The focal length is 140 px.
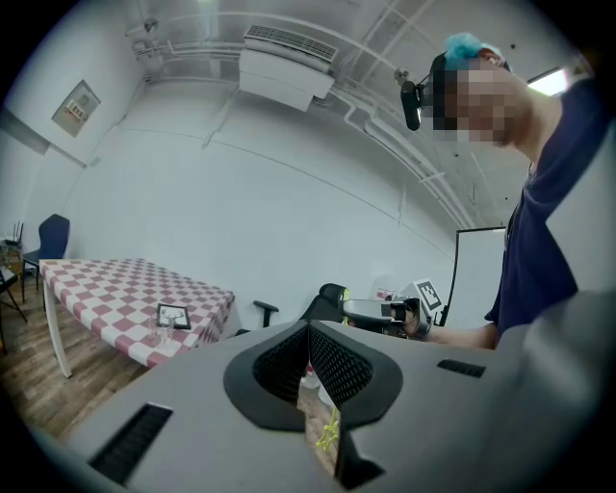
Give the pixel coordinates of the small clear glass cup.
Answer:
(164, 331)

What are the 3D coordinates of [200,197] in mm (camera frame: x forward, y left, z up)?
(1152, 1012, 465)

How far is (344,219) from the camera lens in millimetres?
1567

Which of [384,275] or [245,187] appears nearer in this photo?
[245,187]

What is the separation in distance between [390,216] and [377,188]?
1.350 ft

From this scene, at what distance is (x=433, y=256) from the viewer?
2077 mm

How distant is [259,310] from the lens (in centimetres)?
126.3

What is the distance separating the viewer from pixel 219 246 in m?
1.192

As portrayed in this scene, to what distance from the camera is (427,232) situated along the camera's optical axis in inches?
80.61

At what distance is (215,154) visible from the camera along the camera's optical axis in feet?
3.931

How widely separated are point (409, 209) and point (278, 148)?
6.593ft

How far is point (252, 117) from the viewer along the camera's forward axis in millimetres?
1322

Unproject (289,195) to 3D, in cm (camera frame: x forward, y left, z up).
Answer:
(140.0, 18.7, 51.2)

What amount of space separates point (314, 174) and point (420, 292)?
1559 mm

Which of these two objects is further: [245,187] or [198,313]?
[245,187]

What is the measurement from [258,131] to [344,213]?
4.454ft

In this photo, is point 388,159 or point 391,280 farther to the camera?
point 388,159

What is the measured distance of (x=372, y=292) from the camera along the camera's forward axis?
1.587 meters
